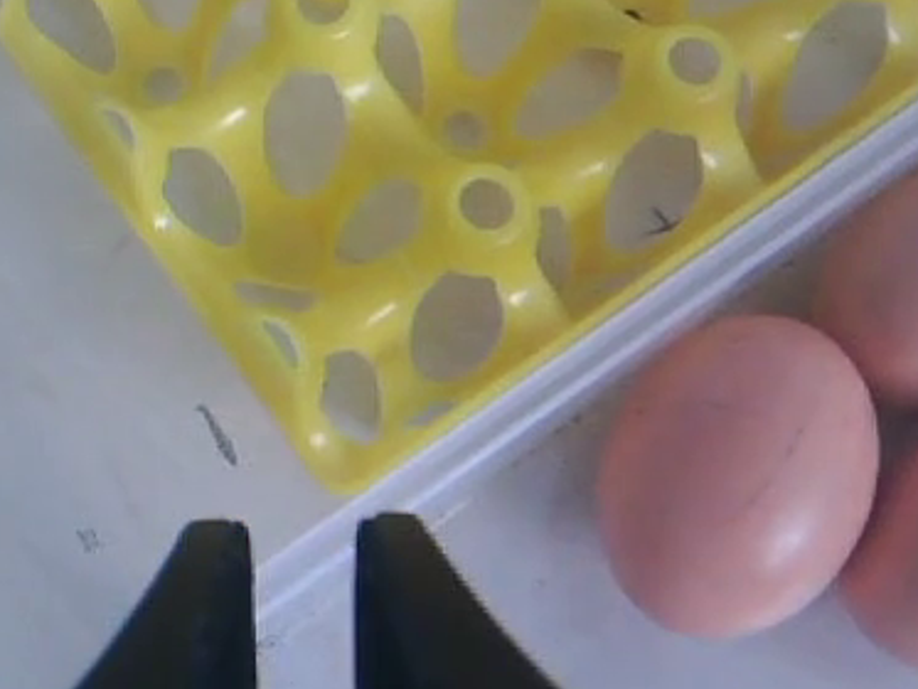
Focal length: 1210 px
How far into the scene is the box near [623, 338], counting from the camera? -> The box near [623, 338] sits about 23.9 cm away.
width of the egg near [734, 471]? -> Close to 4.6 cm.
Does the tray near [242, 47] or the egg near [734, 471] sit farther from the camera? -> The tray is farther.
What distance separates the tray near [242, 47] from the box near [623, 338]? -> My estimate is 9.8 cm.
